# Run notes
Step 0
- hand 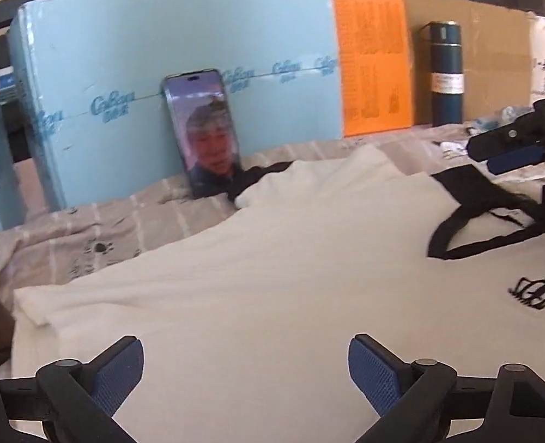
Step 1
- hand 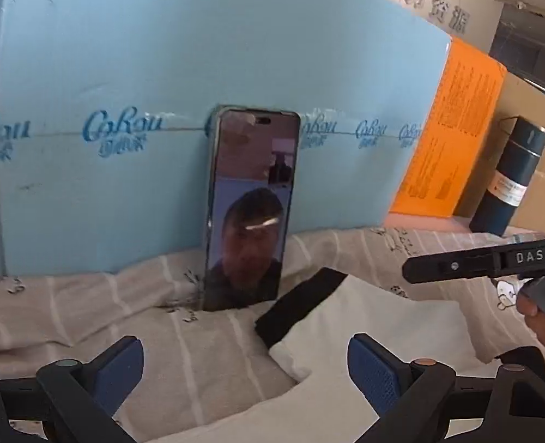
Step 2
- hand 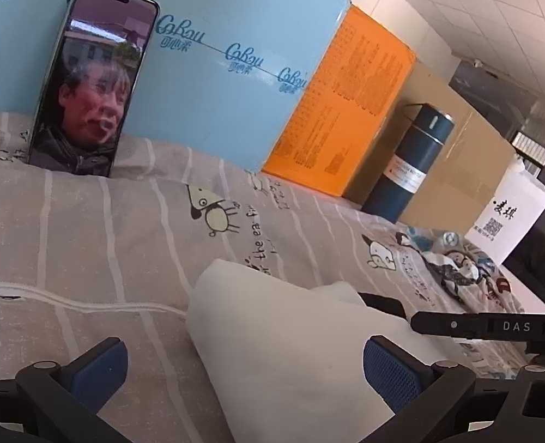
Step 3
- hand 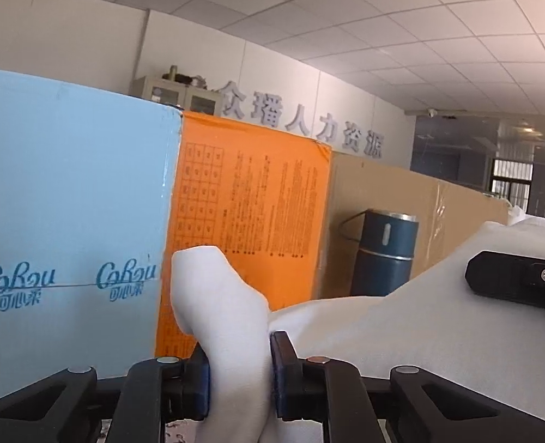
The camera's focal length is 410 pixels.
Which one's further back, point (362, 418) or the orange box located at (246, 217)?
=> The orange box located at (246, 217), by depth.
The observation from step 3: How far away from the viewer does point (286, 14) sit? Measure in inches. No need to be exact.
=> Close to 140 inches.
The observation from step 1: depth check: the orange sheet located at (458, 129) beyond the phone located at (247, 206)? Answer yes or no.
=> Yes
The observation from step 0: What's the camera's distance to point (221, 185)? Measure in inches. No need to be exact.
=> The camera is 19 inches from point (221, 185).
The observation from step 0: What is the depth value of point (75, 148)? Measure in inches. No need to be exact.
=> It's about 16 inches away.
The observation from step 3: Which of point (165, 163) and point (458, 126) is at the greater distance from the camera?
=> I think point (458, 126).
